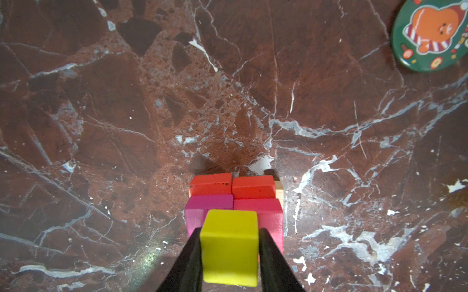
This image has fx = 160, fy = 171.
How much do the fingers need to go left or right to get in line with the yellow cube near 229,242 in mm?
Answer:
Left by 1mm.
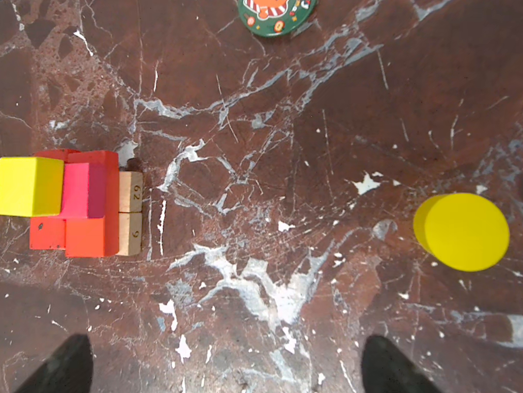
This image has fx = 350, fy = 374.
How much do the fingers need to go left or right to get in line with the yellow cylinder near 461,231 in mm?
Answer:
Right by 102mm.
